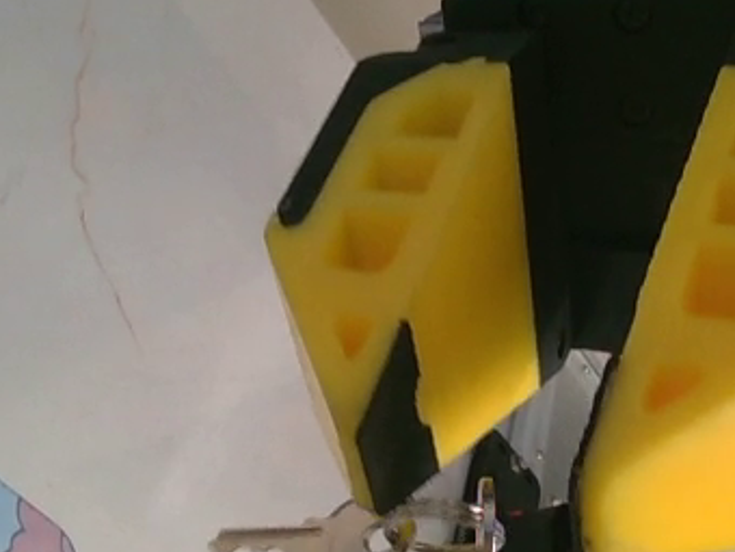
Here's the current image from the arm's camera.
is the surface at (225, 444) further away than 700 mm from cam
[a] Yes [b] No
[b] No
please estimate depth for the surface at (52, 314)
[a] 513 mm [b] 354 mm
[b] 354 mm
What's the camera's distance to the surface at (78, 100)?
[a] 637 mm [b] 261 mm [c] 408 mm [d] 167 mm
[c] 408 mm
